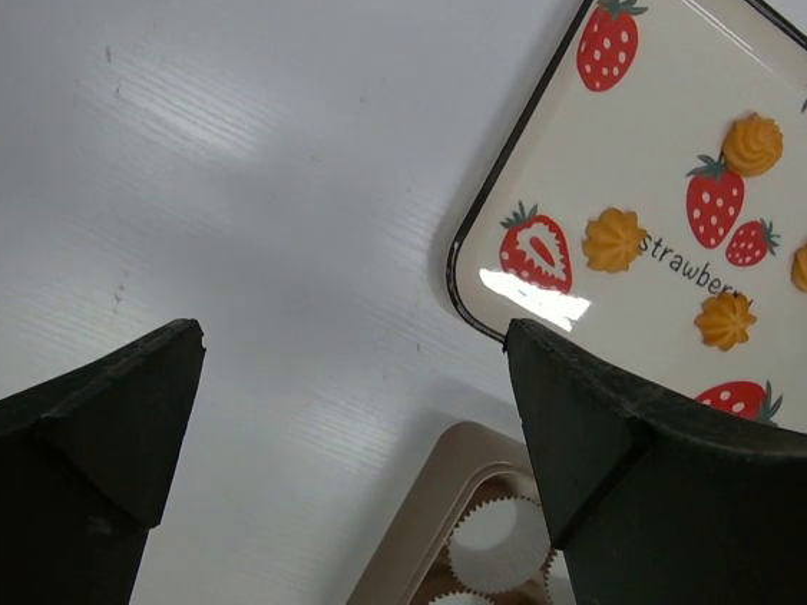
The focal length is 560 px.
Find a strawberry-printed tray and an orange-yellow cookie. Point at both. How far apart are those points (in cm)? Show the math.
Strawberry-printed tray: at (650, 214), depth ~ 37.2 cm
Orange-yellow cookie: at (726, 317), depth ~ 39.4 cm
Gap in the image plane ~ 9.6 cm
Depth gap = 39.4 - 37.2 = 2.2 cm
Straight-line distance = sqrt(gap in the image plane**2 + depth gap**2) = sqrt(9.6**2 + 2.2**2) = 9.8 cm
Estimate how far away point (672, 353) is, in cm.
39.4
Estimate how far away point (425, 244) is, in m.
0.35
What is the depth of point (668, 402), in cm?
8.8
